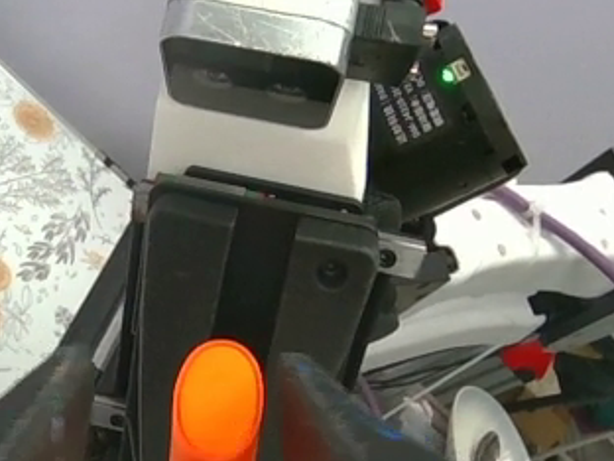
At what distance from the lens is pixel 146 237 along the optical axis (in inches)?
7.51

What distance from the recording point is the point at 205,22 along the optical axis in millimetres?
167

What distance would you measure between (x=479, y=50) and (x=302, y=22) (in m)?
0.522

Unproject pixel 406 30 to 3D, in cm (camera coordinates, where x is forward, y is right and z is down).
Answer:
(18.0, 2.2, -4.4)

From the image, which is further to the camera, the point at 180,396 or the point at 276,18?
the point at 276,18

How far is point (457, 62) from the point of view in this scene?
0.267 meters

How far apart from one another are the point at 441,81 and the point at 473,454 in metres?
0.719

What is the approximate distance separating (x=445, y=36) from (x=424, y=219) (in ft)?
0.224

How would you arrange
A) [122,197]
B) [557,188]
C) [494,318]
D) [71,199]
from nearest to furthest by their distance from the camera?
[557,188] < [494,318] < [71,199] < [122,197]

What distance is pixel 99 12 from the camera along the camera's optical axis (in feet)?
2.217

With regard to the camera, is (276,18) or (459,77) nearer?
(276,18)

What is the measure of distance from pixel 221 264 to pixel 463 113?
0.112 meters

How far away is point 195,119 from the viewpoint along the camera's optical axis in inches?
8.07

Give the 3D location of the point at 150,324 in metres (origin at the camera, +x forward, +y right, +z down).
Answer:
(0.192, -0.040, 0.024)

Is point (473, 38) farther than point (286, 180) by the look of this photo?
Yes

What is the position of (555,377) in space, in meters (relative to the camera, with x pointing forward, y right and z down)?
(1.830, 0.557, 0.334)

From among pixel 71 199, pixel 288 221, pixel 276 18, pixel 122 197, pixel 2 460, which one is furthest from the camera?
pixel 122 197

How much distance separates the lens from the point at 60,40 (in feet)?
2.281

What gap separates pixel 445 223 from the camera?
0.384 metres

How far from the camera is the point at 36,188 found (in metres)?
0.625

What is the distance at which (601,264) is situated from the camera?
44.8cm

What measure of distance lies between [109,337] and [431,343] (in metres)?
0.253
